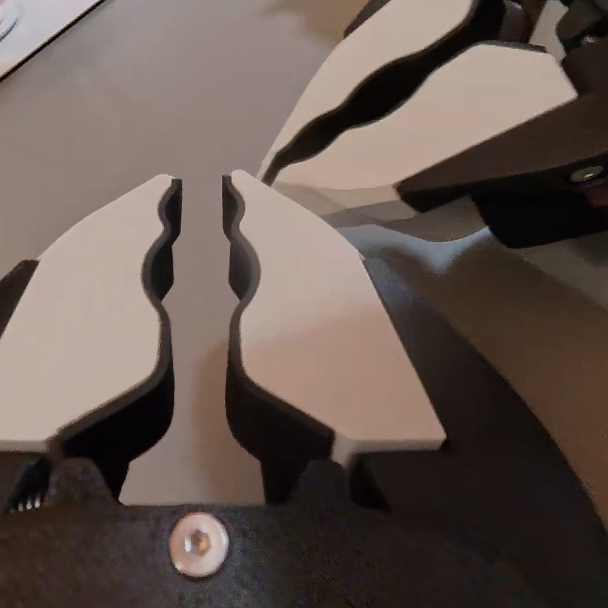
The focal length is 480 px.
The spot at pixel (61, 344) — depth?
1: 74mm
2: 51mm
1
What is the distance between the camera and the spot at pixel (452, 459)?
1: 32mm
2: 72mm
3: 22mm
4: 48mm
2
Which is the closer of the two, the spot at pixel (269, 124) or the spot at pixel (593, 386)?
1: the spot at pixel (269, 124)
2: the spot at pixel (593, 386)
2
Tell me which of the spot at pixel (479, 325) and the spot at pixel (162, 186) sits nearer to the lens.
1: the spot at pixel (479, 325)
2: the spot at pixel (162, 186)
2
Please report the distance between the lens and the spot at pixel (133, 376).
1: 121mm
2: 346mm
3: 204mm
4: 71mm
4
